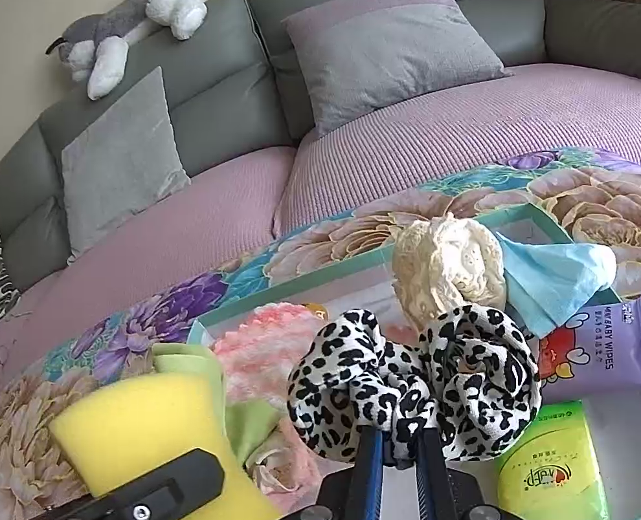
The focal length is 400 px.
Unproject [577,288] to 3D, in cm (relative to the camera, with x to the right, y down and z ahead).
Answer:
(11.8, 0.9, 15.7)

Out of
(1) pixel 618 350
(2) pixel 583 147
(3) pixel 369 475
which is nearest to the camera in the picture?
(3) pixel 369 475

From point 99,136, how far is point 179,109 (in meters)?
0.233

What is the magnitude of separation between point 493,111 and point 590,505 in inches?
22.53

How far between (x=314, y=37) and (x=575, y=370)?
0.870 metres

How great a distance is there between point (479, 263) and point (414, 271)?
33 millimetres

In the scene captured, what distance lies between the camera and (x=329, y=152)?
65.0 centimetres

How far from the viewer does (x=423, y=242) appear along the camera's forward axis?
7.68 inches

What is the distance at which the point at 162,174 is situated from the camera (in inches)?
35.08

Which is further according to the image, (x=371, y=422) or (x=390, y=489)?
(x=390, y=489)

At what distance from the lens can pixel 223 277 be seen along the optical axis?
443 mm

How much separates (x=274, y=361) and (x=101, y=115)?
1078 millimetres

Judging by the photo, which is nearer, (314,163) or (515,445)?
(515,445)

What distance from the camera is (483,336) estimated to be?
0.411 ft

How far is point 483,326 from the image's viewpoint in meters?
0.125

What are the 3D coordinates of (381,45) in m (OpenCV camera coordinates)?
(0.104, -0.454, 0.742)

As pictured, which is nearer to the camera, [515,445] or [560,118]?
[515,445]

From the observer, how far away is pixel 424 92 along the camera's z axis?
0.735 meters

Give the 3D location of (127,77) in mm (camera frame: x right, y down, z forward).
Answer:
(-578, -550, 986)

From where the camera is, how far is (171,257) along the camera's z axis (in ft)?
1.924

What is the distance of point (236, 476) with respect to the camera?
138 millimetres

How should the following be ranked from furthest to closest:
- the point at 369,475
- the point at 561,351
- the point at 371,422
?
the point at 561,351
the point at 371,422
the point at 369,475

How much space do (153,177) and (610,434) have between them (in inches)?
38.12
